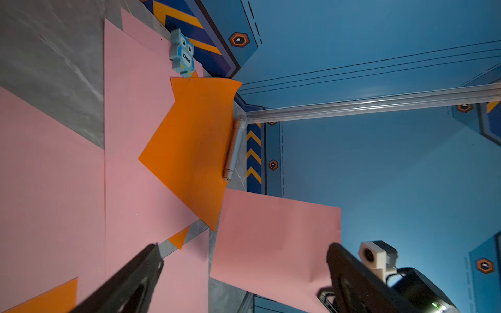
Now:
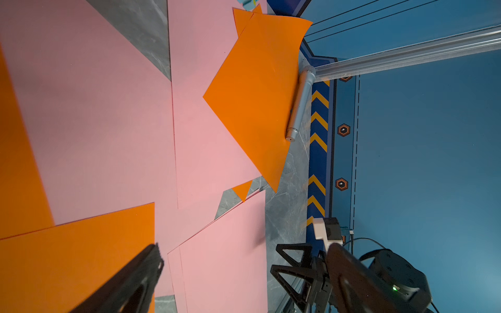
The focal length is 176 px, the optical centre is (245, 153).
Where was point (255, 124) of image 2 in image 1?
[192, 172]
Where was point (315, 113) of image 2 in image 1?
[250, 149]
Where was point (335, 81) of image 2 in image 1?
[265, 124]
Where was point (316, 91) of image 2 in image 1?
[250, 131]
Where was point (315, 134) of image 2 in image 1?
[251, 168]
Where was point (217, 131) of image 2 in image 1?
[152, 187]
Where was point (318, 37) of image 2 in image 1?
[248, 92]
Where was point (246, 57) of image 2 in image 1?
[182, 115]
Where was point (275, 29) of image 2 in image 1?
[211, 88]
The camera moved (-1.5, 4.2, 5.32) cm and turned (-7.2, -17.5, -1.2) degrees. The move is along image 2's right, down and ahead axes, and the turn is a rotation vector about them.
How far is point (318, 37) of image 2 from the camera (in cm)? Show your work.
In image 1: (248, 92)
Lens distortion: small, but non-square pixels can throw off triangulation
Estimated depth ≈ 52.1 cm
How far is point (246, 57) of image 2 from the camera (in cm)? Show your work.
In image 1: (182, 115)
Lens distortion: small, but non-square pixels can throw off triangulation
Estimated depth ≈ 31.6 cm
